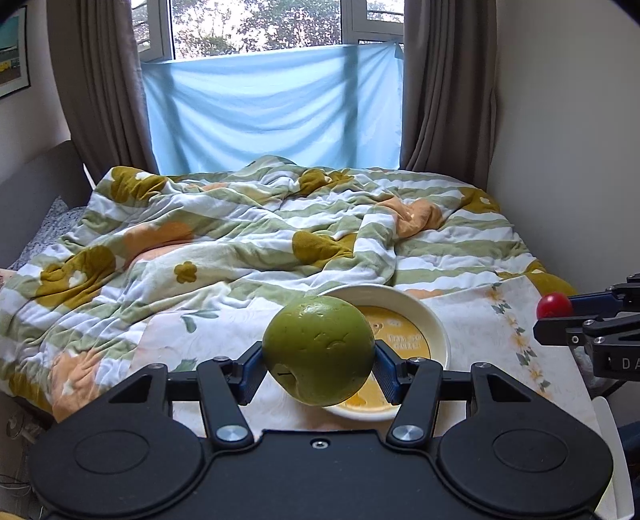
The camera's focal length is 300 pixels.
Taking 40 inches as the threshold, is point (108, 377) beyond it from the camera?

nope

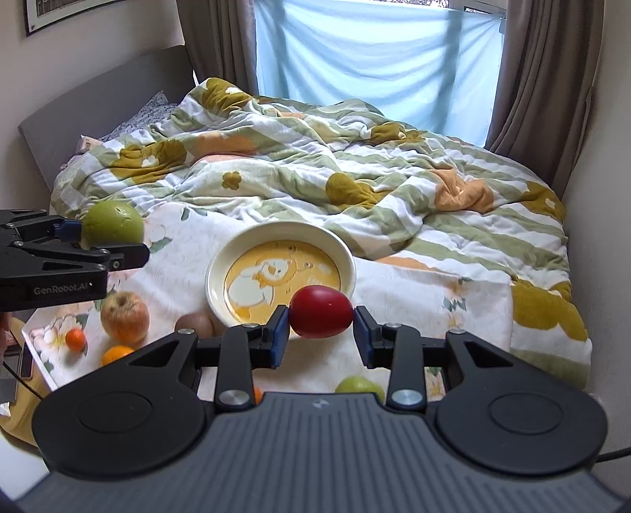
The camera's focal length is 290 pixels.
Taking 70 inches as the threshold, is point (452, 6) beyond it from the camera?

nope

